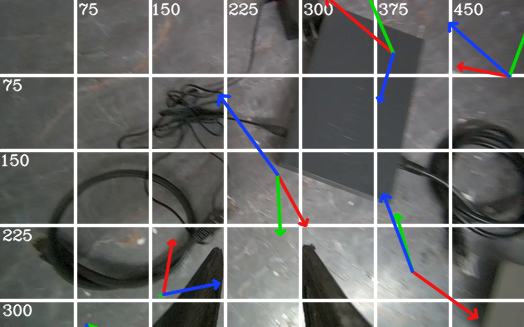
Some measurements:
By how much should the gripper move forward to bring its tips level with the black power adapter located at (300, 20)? ~6.3 inches
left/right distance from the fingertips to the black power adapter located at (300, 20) 1.7 inches right
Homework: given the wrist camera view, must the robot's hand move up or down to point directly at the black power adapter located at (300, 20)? up
